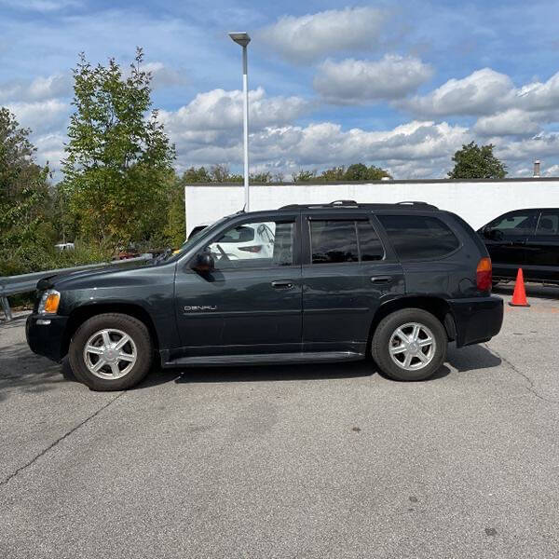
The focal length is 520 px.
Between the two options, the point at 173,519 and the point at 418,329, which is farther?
the point at 418,329

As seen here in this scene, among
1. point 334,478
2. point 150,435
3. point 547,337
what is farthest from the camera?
point 547,337

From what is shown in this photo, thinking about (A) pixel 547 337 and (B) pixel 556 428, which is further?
(A) pixel 547 337

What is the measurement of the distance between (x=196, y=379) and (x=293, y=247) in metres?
1.74

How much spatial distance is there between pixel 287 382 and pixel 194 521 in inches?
100

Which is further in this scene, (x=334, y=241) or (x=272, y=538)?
(x=334, y=241)

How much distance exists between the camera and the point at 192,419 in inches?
174

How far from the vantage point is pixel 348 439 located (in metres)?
3.99

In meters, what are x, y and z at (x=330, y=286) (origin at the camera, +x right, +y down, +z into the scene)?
(0.50, 0.07, 5.19)

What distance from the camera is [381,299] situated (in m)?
5.26

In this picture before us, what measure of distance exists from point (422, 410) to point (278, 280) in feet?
5.87

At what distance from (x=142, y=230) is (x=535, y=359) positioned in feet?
45.9

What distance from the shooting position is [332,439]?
3.99m

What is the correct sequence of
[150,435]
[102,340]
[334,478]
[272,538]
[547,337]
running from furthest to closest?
[547,337]
[102,340]
[150,435]
[334,478]
[272,538]

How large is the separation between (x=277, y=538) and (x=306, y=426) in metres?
1.50

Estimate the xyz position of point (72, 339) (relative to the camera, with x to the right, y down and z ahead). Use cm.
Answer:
(-202, 59, 511)

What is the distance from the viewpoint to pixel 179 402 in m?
4.83

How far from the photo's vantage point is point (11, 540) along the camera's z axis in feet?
9.14

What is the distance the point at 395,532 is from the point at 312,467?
0.84m

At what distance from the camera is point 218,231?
5270mm

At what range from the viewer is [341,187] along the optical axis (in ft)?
64.9

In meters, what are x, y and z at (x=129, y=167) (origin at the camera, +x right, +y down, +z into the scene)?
(-4.30, -3.23, 15.09)

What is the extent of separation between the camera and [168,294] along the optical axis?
16.6 feet
